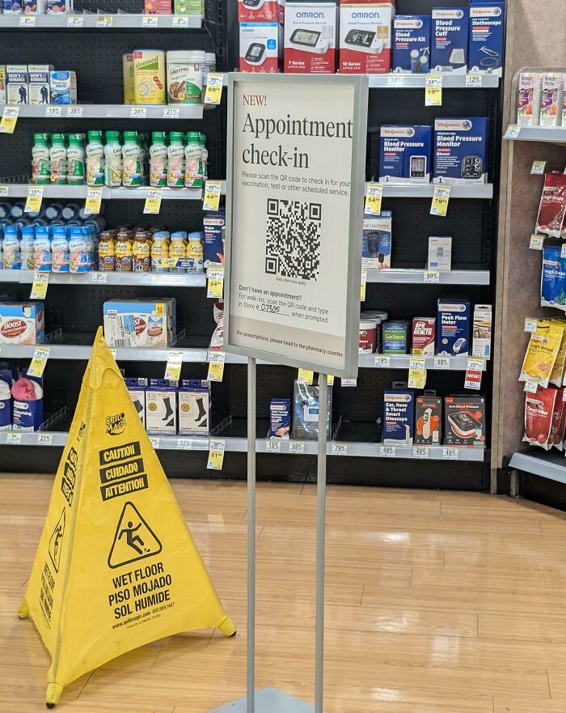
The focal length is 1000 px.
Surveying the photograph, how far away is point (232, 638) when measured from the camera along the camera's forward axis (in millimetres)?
3383

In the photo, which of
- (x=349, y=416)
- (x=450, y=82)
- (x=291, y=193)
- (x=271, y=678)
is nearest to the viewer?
(x=291, y=193)

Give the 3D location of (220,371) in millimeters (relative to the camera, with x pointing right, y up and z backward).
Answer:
(-296, -69, -4746)

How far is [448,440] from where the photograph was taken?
4.75 m

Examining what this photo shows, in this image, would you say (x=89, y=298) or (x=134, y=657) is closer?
(x=134, y=657)

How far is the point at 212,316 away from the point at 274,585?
5.92 ft

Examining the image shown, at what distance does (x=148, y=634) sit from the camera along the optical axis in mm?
3225

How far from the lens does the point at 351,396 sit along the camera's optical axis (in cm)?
516

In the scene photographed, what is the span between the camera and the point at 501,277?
4.59 metres

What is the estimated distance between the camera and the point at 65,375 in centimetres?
533

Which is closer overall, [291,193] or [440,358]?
[291,193]

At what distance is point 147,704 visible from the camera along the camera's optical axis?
2.99 m

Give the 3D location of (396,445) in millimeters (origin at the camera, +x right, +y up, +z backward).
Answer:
(537, -421, -4750)

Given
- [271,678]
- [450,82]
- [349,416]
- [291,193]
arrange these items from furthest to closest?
1. [349,416]
2. [450,82]
3. [271,678]
4. [291,193]

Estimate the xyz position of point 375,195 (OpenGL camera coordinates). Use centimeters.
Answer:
(42, 73, -453)

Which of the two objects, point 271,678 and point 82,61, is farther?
point 82,61

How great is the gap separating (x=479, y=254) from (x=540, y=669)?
2309 mm

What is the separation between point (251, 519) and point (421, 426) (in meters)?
2.24

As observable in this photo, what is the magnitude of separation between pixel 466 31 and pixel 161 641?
9.42 feet

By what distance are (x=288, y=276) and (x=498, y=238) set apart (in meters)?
2.38

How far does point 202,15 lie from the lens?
4.53m

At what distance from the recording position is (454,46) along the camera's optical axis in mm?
4422

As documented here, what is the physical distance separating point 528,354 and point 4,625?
100 inches
